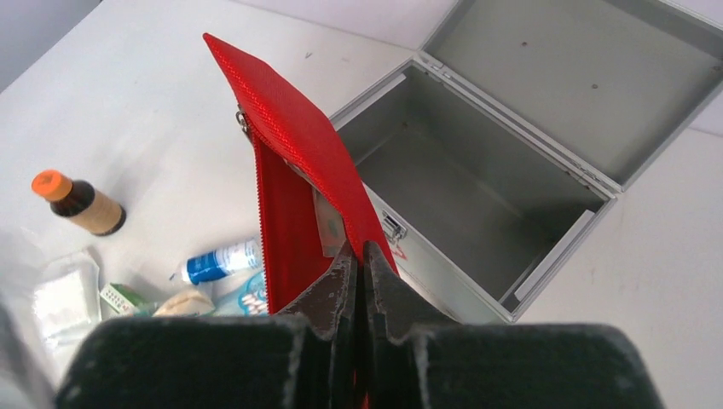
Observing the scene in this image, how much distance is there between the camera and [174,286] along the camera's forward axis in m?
0.414

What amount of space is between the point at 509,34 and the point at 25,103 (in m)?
0.674

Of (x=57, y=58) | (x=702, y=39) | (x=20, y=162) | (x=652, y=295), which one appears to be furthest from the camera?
(x=57, y=58)

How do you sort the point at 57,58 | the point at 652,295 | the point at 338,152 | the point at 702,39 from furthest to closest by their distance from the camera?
the point at 57,58 → the point at 652,295 → the point at 702,39 → the point at 338,152

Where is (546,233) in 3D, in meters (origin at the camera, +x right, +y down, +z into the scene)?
(0.213, 0.033, 0.429)

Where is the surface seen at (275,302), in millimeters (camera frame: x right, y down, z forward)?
(-40, 44, 163)

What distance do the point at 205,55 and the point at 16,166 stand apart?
296 millimetres

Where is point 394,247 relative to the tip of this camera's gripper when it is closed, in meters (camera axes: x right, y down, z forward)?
(0.032, 0.027, 0.231)

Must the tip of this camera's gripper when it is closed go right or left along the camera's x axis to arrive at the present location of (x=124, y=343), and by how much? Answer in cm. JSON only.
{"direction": "left", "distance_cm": 2.0}

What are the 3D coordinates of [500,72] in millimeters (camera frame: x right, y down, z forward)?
(147, -144, 394)

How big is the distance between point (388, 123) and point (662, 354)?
1.278 ft

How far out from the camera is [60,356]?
0.382m

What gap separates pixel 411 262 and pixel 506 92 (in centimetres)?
20.4

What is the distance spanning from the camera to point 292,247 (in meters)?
0.174

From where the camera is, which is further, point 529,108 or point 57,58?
point 57,58

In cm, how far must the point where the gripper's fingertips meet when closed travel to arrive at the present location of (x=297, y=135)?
5.1

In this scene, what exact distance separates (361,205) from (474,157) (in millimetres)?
323

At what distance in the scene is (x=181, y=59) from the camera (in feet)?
1.864

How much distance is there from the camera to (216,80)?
549 mm

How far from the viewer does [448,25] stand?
0.406m

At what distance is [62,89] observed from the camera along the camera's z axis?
0.545 meters

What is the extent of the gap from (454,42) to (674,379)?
421 mm

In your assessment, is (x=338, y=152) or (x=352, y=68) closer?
(x=338, y=152)

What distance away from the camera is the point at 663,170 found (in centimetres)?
47.4

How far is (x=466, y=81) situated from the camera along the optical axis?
1.268 feet

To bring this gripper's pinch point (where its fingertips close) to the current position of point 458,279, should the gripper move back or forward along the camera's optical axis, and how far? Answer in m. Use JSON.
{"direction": "forward", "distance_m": 0.155}

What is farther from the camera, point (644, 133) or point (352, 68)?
point (352, 68)
